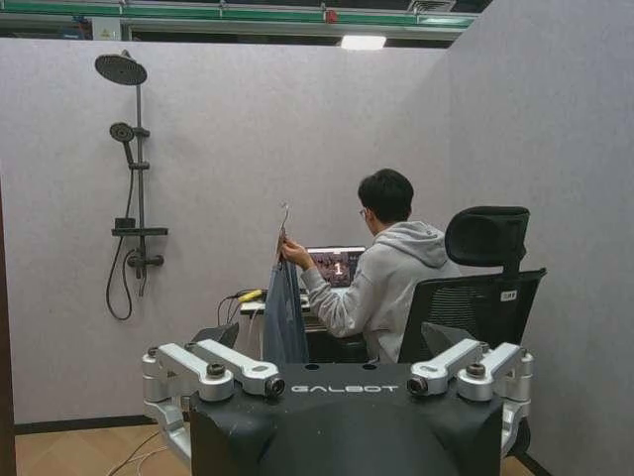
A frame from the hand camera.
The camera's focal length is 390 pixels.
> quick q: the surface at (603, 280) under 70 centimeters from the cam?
nope
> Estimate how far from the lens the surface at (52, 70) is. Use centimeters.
Somewhere near 212.5 centimeters.
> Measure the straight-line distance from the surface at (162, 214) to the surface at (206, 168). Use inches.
Looks like 14.2 inches.
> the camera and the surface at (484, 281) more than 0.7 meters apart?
yep
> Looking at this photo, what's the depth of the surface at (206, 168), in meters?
It's roughly 2.209 meters from the lens.
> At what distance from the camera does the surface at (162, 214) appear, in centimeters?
Close to 219.2 centimeters.
